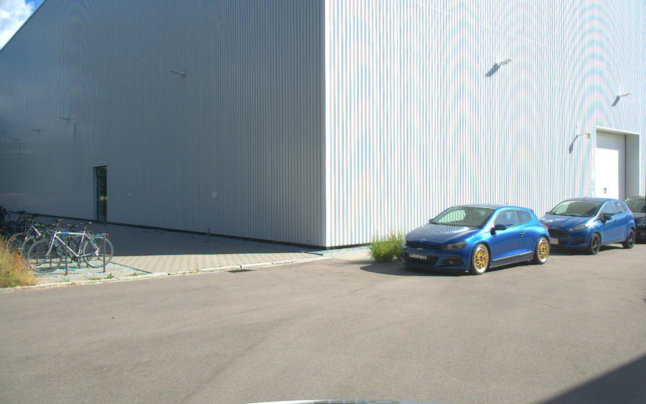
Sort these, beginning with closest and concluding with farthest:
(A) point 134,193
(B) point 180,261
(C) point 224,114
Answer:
(B) point 180,261 < (C) point 224,114 < (A) point 134,193

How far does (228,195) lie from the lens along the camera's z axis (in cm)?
1887

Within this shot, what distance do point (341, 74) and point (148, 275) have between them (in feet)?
24.4

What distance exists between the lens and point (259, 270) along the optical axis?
12174 millimetres

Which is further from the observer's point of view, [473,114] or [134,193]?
[134,193]

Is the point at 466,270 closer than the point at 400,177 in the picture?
Yes

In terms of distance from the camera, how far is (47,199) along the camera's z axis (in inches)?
1504

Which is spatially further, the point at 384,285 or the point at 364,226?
the point at 364,226

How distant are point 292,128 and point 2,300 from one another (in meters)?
9.12

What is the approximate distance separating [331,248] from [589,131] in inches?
628

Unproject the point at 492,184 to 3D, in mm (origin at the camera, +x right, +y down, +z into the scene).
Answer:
(5950, -490, 19743)

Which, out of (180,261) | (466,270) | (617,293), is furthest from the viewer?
(180,261)

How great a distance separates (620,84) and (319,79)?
1899cm

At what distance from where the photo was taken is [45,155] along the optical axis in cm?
3611

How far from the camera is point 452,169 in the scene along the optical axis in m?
18.3

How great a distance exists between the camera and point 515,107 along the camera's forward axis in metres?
21.1

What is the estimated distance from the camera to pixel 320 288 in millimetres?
9371

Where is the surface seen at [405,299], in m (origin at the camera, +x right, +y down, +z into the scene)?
(1.18, 1.47, 8.32)

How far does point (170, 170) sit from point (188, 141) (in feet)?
6.70

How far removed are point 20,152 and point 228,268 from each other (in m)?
41.1

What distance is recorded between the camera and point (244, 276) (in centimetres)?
1096

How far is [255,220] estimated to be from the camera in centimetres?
1748

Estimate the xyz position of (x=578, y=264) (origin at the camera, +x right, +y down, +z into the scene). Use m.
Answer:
(5.92, 1.48, 12.85)
